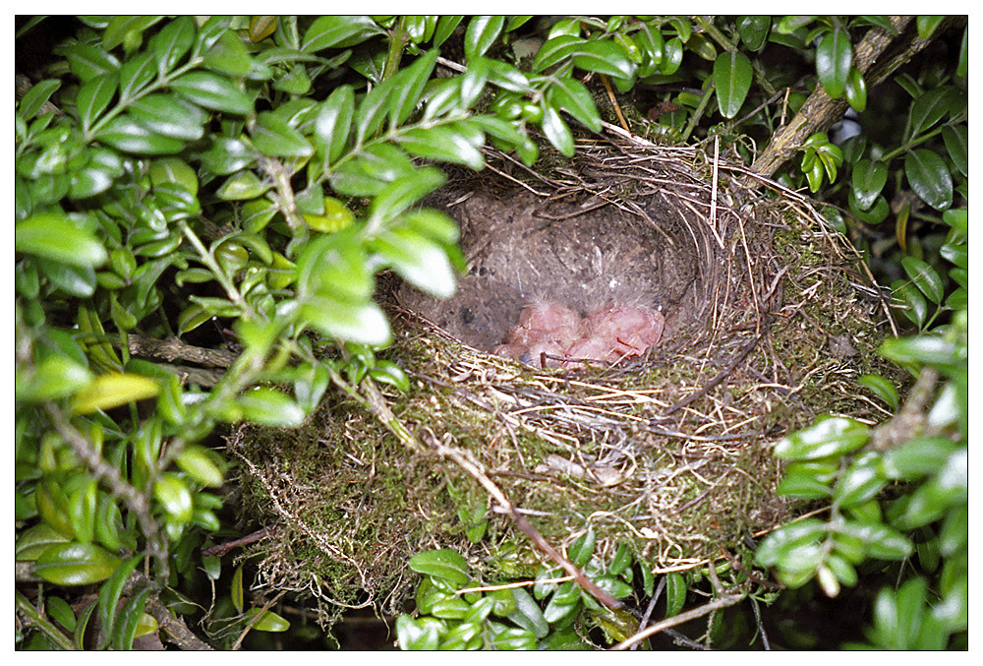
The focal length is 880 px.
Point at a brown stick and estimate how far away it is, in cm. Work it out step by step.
Location: (523, 521)
Endpoints: (433, 437), (617, 608)
Size in the image = √((617 − 433)² + (608 − 437)²) = 251 px
Physical size ≈ 6.5 cm
Depth = focal length × physical size ÷ size in the image = 880 × 6.5 ÷ 251 = 22.8 cm
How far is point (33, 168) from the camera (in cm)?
19.7
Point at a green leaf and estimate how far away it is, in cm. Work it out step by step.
Location: (823, 439)
Endpoints: (775, 451), (869, 428)
Size in the image = √((869 − 775)² + (451 − 428)²) = 97 px
Physical size ≈ 2.2 cm
Depth = focal length × physical size ÷ size in the image = 880 × 2.2 ÷ 97 = 20.0 cm
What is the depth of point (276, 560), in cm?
26.6
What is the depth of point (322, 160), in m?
0.210
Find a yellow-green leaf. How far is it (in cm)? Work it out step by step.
Location: (113, 392)
Endpoints: (72, 401), (156, 383)
Size in the image = √((156 − 72)² + (401 − 383)²) = 86 px
Physical size ≈ 1.8 cm
Depth = focal length × physical size ÷ size in the image = 880 × 1.8 ÷ 86 = 18.4 cm
